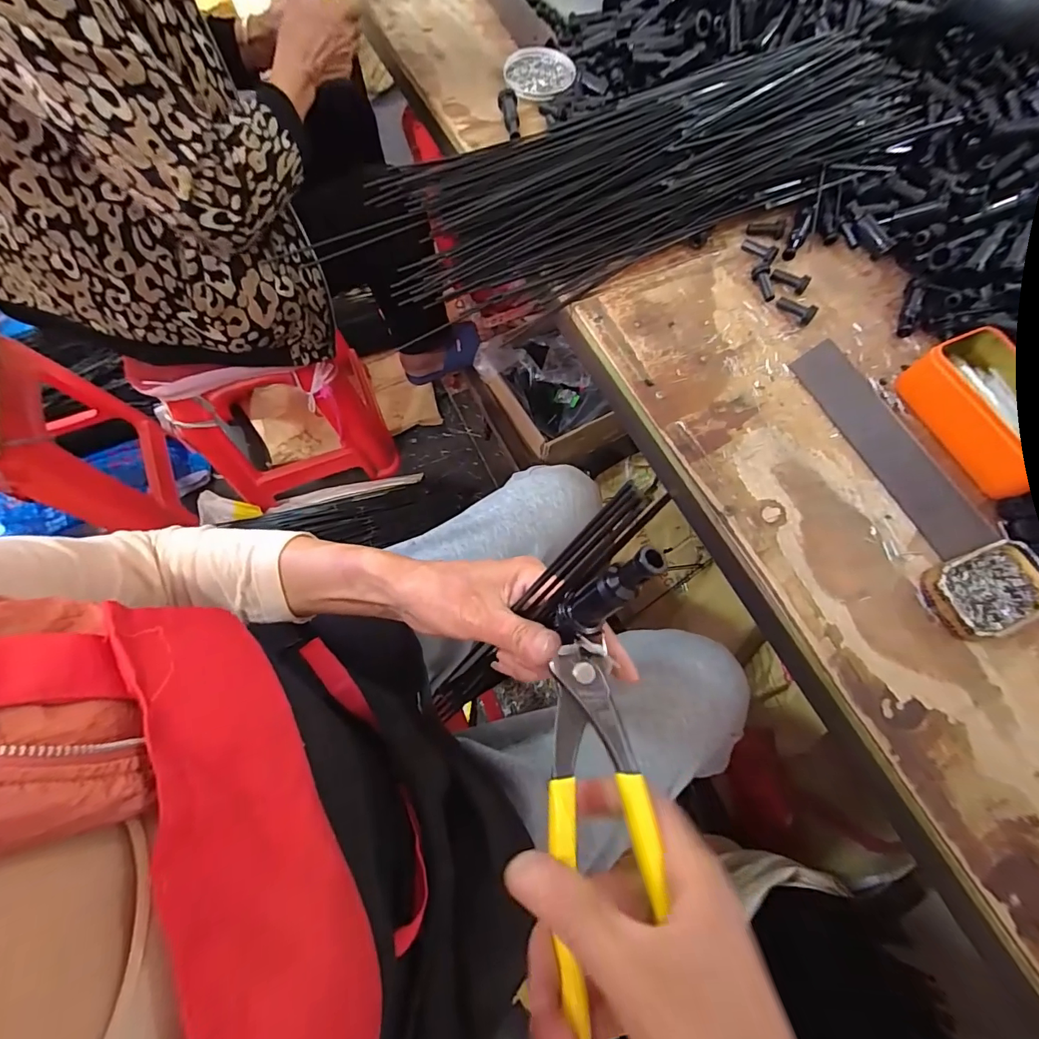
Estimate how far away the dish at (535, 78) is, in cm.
60.6
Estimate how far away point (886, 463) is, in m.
0.406
